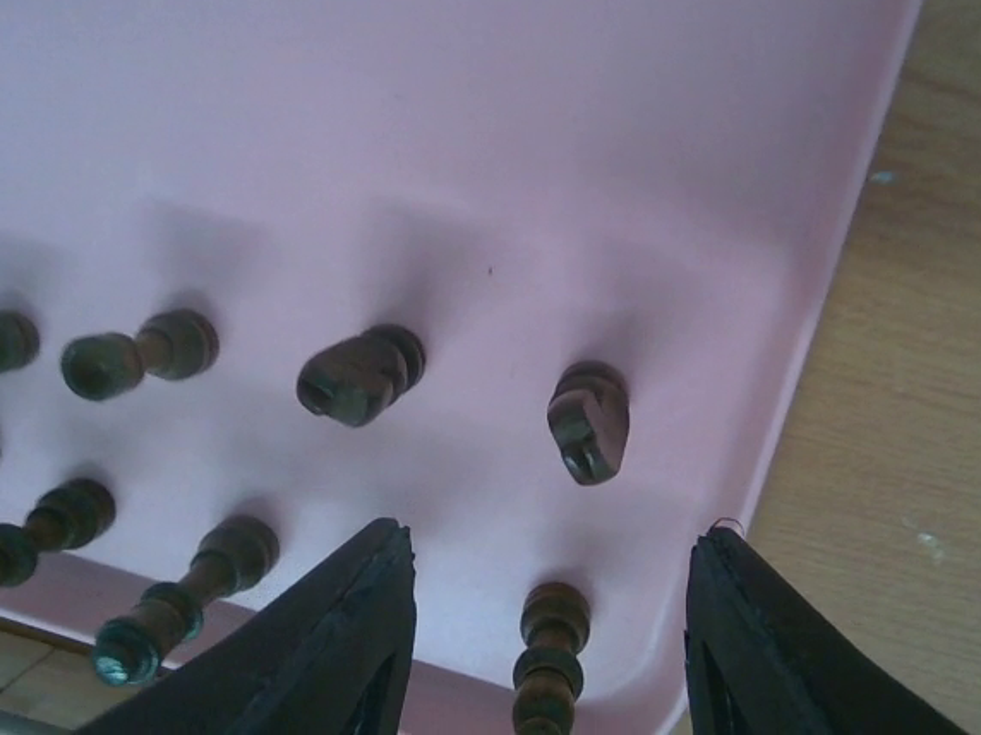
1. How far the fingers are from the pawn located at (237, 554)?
97 mm
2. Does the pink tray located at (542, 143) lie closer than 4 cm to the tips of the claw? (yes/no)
no
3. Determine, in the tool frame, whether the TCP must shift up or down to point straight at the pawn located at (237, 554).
down
